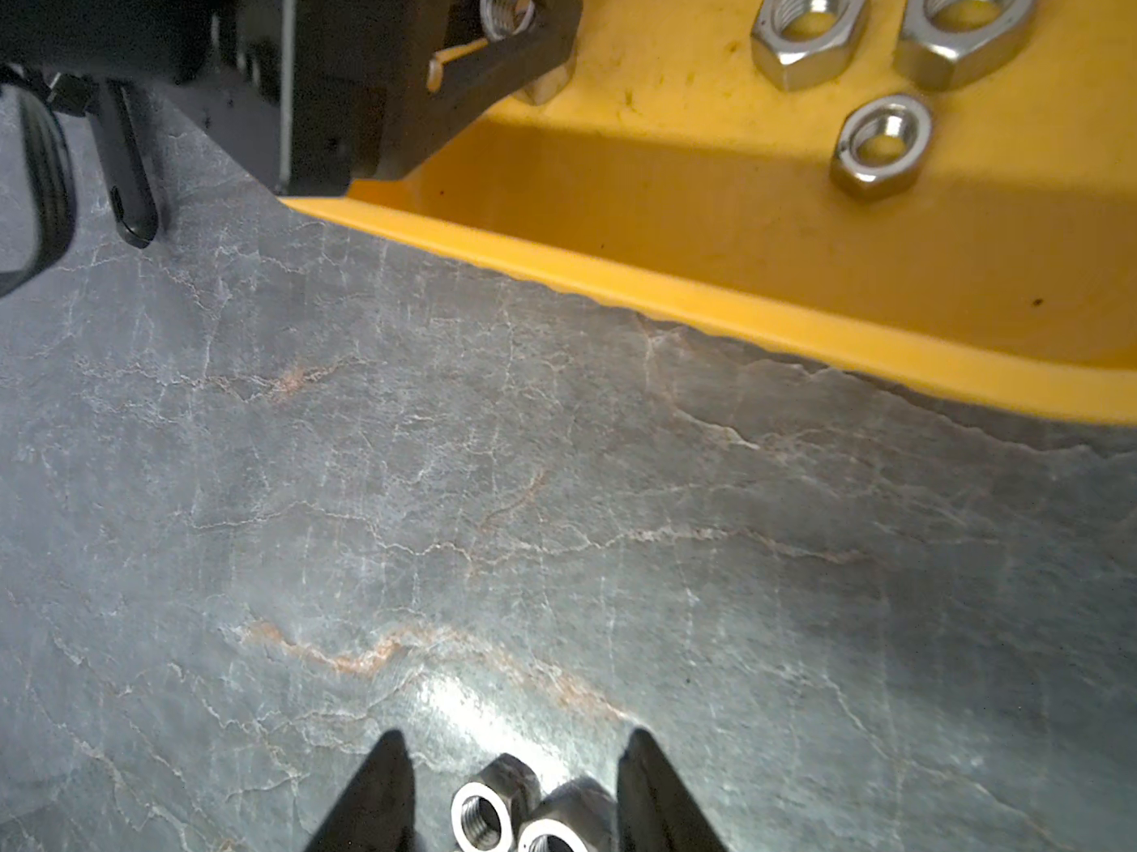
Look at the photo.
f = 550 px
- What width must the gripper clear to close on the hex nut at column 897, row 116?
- about 0.019 meters
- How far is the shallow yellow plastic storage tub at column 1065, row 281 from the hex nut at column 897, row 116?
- about 0.049 meters
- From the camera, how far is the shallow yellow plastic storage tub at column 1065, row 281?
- about 0.114 meters
